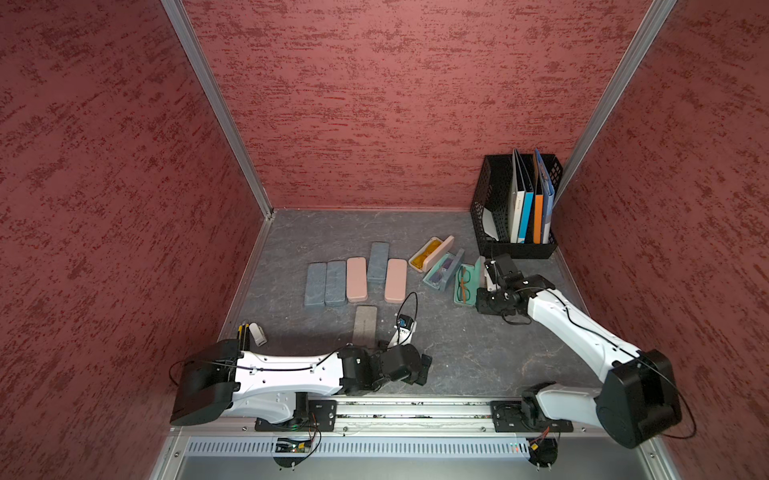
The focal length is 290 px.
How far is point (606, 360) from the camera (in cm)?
44.0
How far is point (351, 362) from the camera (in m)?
0.55
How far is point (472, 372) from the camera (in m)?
0.83
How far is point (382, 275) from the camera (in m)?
0.99
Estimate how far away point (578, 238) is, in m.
1.06
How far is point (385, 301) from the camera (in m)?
0.96
